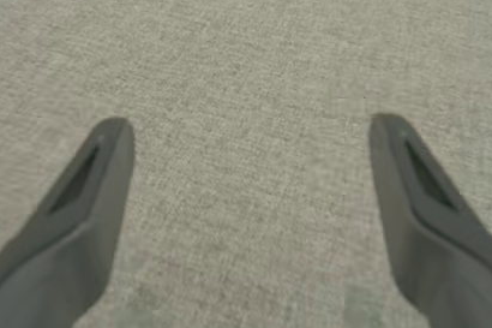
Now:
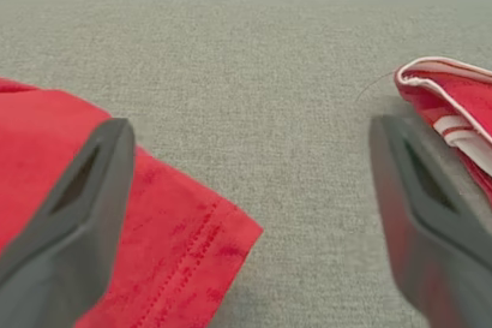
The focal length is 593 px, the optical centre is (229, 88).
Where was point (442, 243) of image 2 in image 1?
on the gripper
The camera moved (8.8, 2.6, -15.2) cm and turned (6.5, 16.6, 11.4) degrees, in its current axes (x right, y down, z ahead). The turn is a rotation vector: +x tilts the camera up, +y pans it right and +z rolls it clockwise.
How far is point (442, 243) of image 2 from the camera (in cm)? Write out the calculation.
Same point in image 1: it moves with the camera, so can't triangulate
Depth by eye: about 7.7 cm
